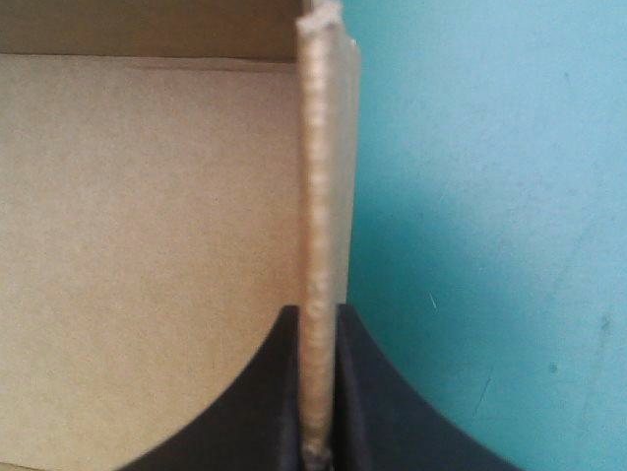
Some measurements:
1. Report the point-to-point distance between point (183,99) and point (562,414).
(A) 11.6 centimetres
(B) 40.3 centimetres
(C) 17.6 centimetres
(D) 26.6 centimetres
D
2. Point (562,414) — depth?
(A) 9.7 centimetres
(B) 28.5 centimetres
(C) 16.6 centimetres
B
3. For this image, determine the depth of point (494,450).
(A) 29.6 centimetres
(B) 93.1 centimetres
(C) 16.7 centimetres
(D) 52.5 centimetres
A
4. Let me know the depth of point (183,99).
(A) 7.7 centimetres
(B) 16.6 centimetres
B
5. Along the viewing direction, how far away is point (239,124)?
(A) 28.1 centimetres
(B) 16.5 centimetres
B
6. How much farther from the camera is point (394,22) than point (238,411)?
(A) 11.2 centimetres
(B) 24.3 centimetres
B
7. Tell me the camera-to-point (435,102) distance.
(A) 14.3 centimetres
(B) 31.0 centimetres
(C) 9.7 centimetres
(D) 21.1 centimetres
B
